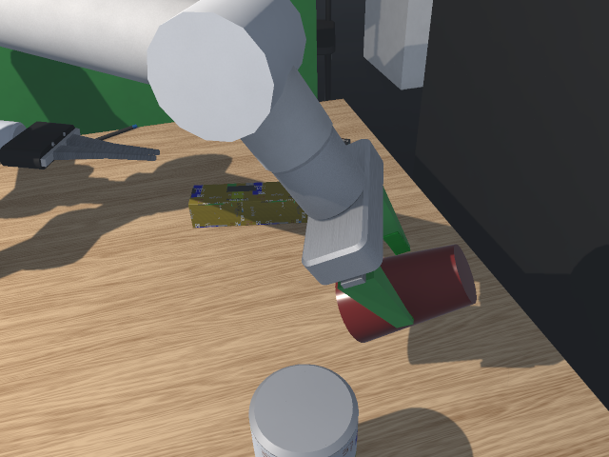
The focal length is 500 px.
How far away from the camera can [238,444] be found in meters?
0.433

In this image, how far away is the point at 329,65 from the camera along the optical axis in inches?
80.34

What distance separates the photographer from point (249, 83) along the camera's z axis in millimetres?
263

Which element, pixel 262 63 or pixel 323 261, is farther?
pixel 323 261

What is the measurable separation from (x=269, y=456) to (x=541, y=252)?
0.616 metres

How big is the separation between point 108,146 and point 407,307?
0.437m

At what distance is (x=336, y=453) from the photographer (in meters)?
0.315

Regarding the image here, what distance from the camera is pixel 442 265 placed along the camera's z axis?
0.400m

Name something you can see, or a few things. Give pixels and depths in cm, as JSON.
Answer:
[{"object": "box", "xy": [244, 205], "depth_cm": 66.3}, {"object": "cup", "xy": [418, 288], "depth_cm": 40.4}]

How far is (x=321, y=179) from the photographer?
1.072ft

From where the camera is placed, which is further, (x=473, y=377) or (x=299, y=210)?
(x=299, y=210)

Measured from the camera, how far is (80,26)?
28.8 centimetres

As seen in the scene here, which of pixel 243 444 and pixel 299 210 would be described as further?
pixel 299 210

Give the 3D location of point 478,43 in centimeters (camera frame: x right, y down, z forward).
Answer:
(29.2, -31.1, 84.4)

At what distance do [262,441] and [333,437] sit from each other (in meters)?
0.045

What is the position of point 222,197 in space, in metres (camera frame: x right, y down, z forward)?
(-0.110, -0.041, 0.670)

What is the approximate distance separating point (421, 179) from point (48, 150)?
798 millimetres

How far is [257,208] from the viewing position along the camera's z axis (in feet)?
2.189
